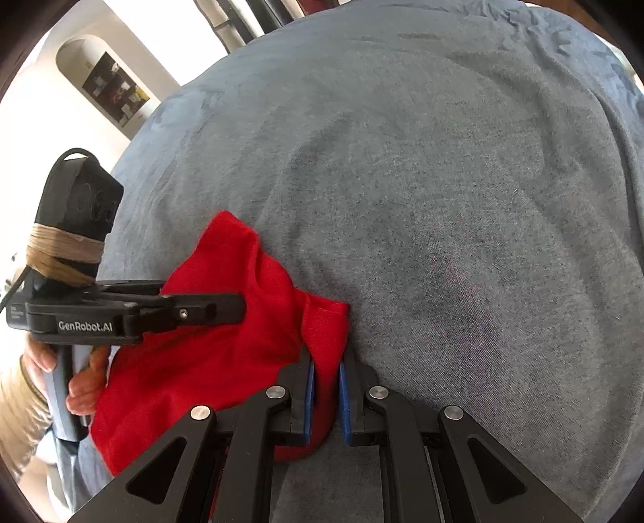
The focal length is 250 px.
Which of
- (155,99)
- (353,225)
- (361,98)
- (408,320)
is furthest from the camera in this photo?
(155,99)

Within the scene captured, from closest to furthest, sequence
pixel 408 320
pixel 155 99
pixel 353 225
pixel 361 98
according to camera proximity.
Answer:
1. pixel 408 320
2. pixel 353 225
3. pixel 361 98
4. pixel 155 99

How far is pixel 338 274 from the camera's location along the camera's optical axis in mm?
115

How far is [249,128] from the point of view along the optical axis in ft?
0.66

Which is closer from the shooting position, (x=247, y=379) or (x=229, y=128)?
(x=247, y=379)

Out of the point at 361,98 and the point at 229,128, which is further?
the point at 229,128

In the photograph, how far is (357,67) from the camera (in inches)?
7.27

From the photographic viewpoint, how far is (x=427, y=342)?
87mm

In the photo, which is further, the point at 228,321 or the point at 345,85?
the point at 345,85

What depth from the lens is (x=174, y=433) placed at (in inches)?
2.08

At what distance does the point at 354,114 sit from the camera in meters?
0.15

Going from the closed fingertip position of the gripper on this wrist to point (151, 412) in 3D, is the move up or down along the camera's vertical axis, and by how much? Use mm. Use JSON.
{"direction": "down", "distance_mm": 54}

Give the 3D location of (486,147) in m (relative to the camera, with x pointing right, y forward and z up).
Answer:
(0.086, 0.101, 0.069)

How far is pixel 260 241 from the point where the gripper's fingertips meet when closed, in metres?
0.07

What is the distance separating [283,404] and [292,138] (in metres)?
0.17

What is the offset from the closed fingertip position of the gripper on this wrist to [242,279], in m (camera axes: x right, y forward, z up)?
(-0.046, 0.002, 0.034)

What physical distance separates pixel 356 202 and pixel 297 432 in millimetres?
104

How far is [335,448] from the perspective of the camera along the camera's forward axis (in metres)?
0.09

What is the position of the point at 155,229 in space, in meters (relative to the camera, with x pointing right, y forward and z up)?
(-0.162, 0.197, 0.044)

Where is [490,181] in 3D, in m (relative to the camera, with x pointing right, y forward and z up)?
(0.078, 0.093, 0.044)

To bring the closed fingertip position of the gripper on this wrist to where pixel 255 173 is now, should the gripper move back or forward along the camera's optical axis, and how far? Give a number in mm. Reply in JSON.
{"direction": "forward", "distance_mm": 36}

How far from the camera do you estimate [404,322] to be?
9.5cm

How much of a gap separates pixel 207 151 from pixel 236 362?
0.21m

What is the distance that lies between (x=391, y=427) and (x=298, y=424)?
0.091ft

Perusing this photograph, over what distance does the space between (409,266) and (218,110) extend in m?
0.34

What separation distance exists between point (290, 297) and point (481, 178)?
10.9cm

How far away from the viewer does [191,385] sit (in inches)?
5.03
